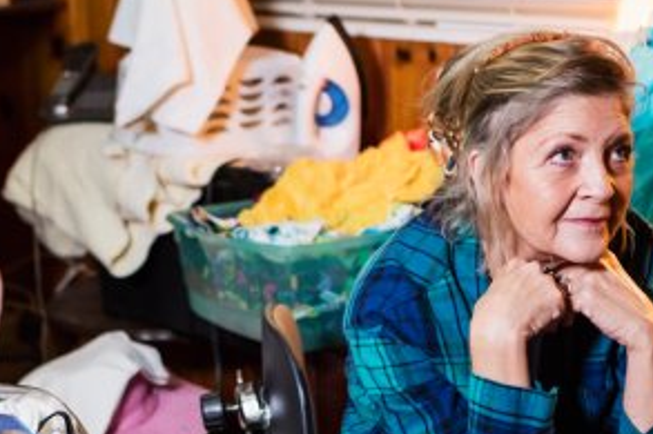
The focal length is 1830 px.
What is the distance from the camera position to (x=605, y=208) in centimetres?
204

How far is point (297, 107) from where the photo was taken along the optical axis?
348 centimetres

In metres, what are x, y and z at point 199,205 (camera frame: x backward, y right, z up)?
(-3.26, -0.23, 0.02)

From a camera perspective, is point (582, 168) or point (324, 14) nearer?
point (582, 168)

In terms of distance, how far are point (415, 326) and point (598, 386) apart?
238 millimetres

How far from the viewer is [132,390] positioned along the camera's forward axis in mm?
2781

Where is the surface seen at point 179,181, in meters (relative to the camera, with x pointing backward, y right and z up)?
(-3.31, -0.27, 0.06)

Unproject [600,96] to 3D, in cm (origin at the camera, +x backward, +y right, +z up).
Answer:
(-204, 30, 13)

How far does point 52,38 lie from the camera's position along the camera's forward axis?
13.5 ft

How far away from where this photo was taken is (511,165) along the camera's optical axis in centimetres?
207

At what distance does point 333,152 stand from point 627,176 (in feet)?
4.62

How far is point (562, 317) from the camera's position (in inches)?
81.8

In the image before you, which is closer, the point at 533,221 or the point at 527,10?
the point at 533,221

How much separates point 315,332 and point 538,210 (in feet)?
2.54

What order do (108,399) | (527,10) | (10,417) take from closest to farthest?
(10,417) < (108,399) < (527,10)

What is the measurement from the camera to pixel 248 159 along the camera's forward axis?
3.34 m

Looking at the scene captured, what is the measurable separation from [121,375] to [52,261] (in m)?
1.44

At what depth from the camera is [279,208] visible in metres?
2.89

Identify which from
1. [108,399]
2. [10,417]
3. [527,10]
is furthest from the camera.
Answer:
[527,10]

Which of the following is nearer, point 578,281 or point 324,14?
point 578,281

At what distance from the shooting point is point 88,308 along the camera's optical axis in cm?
352

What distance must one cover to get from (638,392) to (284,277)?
848 millimetres

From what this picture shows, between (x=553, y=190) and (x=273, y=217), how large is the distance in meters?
0.91
